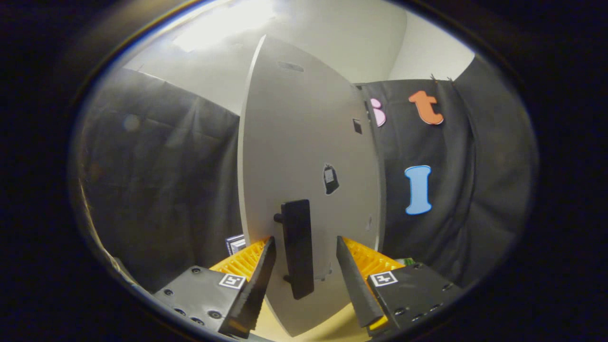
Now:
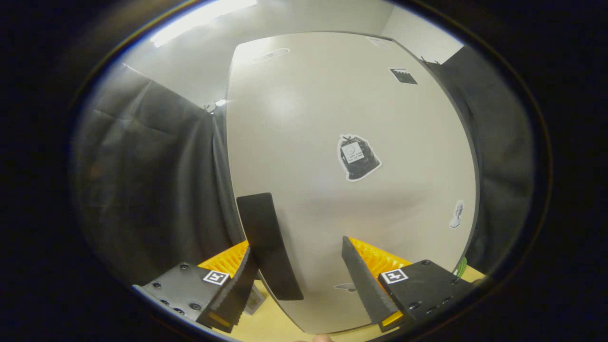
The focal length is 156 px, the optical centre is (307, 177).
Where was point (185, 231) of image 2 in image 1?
[221, 209]
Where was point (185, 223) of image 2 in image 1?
[222, 203]
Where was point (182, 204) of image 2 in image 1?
[222, 190]
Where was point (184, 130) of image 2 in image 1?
[227, 136]
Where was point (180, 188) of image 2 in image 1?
[222, 179]
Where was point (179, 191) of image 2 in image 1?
[221, 181]
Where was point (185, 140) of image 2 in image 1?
[228, 143]
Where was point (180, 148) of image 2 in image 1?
[224, 149]
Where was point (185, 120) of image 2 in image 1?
[227, 128]
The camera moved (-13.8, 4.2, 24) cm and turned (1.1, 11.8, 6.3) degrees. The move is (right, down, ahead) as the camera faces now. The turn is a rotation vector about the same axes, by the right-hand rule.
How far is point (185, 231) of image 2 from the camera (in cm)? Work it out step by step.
Same point in image 1: (221, 209)
Lens distortion: too large to triangulate
Depth ≈ 50.2 cm
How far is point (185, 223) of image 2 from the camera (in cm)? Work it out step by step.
Same point in image 1: (222, 203)
Lens distortion: too large to triangulate
Depth ≈ 51.4 cm
